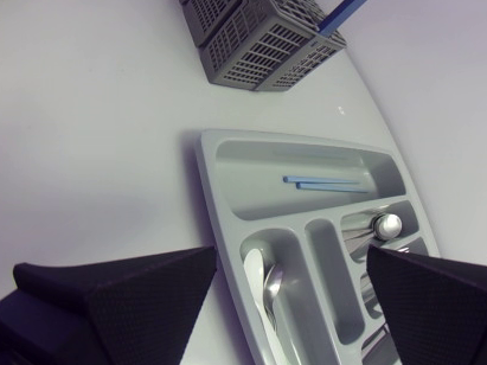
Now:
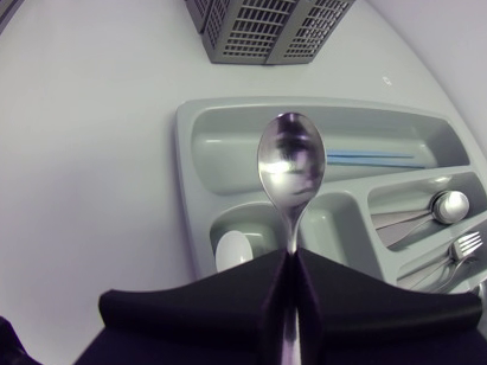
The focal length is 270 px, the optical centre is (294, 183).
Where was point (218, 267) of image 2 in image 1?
[248, 278]
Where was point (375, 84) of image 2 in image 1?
[333, 114]
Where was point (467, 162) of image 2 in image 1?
[404, 192]
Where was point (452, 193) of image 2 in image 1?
[389, 216]
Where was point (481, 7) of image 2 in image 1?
[436, 52]
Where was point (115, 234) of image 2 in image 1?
[144, 251]
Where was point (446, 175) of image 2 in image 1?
[389, 203]
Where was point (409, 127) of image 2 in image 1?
[361, 159]
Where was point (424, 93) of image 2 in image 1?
[369, 122]
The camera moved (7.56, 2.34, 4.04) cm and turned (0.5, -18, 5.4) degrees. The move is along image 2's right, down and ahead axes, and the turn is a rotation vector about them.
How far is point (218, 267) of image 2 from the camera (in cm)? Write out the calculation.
Match in image 1: (248, 278)
Lens distortion: too large to triangulate
Depth ≈ 15.1 cm
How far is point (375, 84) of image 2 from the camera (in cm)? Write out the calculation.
Match in image 1: (333, 114)
Lens distortion: too large to triangulate
Depth ≈ 40.0 cm
